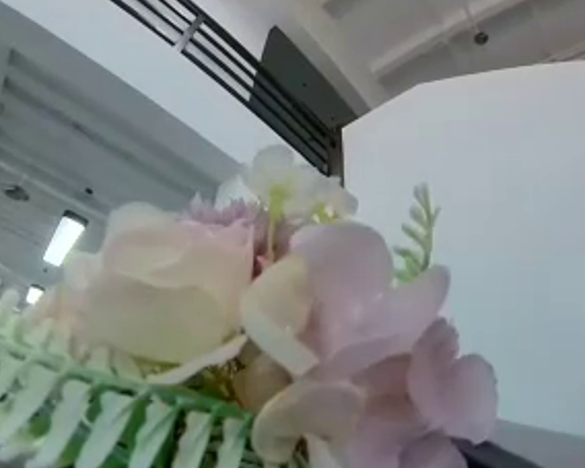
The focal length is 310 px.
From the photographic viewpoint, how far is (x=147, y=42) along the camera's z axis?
54.85 inches

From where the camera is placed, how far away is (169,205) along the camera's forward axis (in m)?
2.352

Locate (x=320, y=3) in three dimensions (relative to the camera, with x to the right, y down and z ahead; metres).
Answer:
(0.438, -3.577, 4.258)

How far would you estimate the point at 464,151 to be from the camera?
1.965 metres

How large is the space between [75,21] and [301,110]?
203.5cm

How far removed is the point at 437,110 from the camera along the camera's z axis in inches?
90.50

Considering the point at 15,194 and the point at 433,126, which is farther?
the point at 433,126

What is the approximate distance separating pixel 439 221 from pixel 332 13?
14.310 ft

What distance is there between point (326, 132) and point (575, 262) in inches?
93.81

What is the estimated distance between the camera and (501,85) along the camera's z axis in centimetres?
198.0

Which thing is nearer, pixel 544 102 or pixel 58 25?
pixel 58 25

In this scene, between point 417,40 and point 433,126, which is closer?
point 433,126

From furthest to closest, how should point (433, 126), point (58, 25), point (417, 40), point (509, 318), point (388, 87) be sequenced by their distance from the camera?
point (388, 87)
point (417, 40)
point (433, 126)
point (509, 318)
point (58, 25)

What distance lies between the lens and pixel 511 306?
1.353m

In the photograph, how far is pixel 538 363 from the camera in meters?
1.149

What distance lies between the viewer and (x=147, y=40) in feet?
4.578

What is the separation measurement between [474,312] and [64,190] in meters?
3.012

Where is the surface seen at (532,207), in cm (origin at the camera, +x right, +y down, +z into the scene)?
(133.0, -16.6, 149.5)

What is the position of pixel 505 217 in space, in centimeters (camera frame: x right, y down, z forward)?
(120.4, -10.7, 157.7)

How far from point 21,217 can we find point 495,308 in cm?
399.0

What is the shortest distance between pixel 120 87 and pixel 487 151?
2.125 m

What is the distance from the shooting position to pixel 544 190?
148.0 cm

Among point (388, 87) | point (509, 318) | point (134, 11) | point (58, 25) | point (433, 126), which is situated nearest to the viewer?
point (58, 25)
